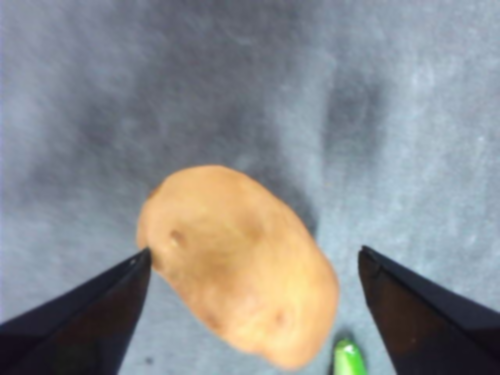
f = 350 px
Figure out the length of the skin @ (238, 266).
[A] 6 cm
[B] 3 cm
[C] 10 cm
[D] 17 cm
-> [C]
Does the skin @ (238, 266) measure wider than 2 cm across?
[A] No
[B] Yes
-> [B]
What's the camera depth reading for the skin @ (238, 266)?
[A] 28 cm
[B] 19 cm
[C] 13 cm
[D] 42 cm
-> [C]
